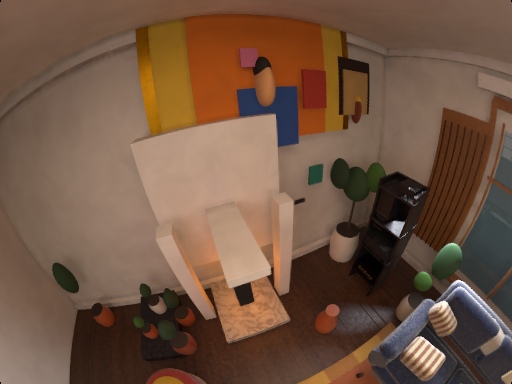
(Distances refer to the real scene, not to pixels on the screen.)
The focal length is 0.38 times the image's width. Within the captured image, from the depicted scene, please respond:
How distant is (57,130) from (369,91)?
376.5 cm

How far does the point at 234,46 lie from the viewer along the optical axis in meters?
1.345

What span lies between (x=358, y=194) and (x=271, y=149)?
132.4cm

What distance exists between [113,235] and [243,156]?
183.4cm

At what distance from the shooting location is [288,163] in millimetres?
2291

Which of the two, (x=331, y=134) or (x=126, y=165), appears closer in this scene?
(x=126, y=165)

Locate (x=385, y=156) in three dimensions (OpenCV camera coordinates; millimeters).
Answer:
(2209, -606, 2727)

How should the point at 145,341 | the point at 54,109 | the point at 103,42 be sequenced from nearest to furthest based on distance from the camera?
the point at 103,42
the point at 54,109
the point at 145,341

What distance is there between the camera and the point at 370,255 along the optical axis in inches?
93.22

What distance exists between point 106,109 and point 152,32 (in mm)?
814

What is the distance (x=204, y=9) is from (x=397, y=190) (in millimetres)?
2465

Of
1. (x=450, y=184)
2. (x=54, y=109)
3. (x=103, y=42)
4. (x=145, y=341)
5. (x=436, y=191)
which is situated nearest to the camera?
(x=103, y=42)

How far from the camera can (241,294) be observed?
186.0 centimetres

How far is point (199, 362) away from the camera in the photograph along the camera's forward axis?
162.7 cm

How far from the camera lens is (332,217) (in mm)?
3103

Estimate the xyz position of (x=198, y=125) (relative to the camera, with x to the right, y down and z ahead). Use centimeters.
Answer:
(-48.5, -56.1, 150.7)

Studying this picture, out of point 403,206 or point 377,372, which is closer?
point 377,372

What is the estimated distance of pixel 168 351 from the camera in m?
1.619

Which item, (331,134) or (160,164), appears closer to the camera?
(160,164)

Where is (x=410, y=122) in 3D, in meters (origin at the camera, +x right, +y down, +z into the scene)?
(2.287, -1.029, 2.067)

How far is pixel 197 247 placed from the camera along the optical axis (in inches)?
79.04

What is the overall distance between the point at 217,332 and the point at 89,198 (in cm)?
226.4

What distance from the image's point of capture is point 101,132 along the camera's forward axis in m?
1.366
